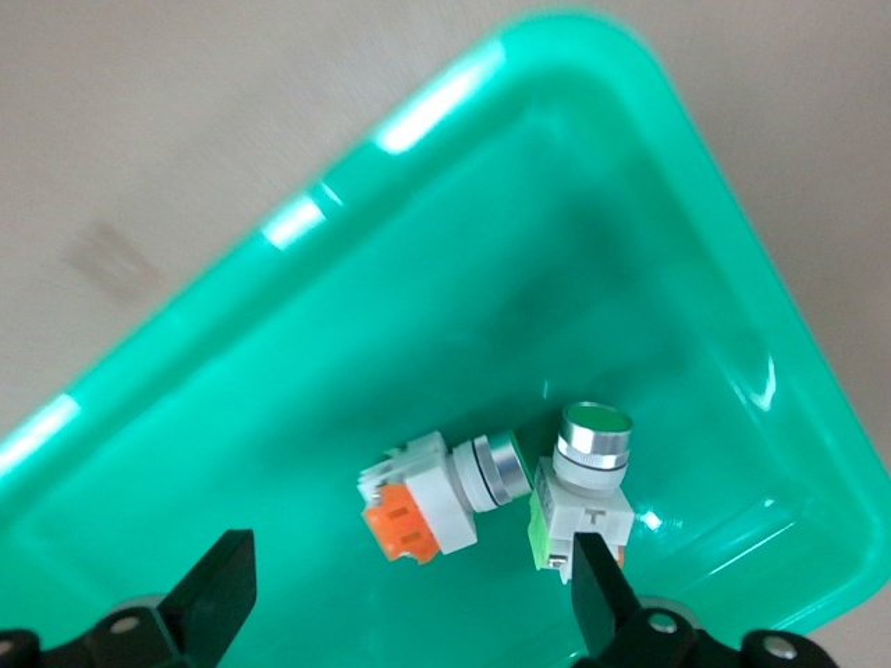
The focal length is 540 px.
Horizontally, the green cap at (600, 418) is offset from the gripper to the right.
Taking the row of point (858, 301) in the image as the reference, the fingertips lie below it.
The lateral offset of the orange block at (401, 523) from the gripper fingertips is 8 millimetres left.
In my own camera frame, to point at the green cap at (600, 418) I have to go up.
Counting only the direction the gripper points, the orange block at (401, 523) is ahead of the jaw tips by 39 millimetres.
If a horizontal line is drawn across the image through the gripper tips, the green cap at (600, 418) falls above it.
